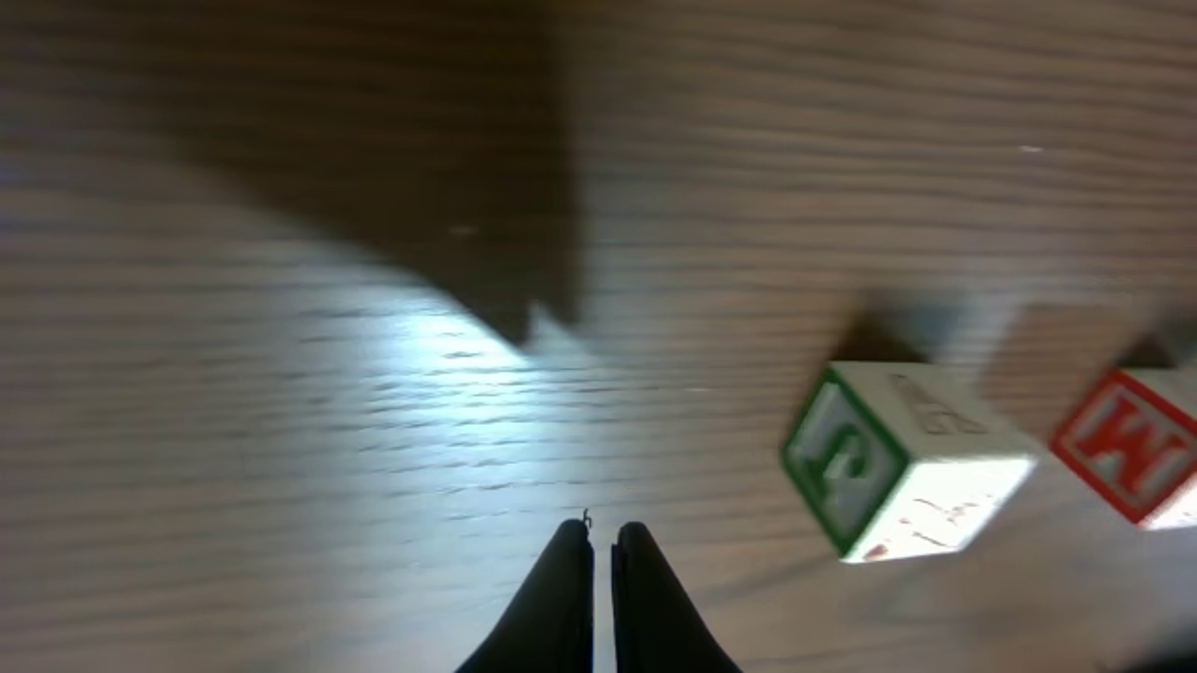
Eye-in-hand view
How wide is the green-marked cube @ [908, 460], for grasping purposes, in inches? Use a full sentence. Width-wise, the green-marked cube @ [908, 460] comes in at 1.6 inches.
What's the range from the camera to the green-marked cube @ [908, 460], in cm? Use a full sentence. Looking through the camera, the green-marked cube @ [908, 460] is about 10.7 centimeters away.
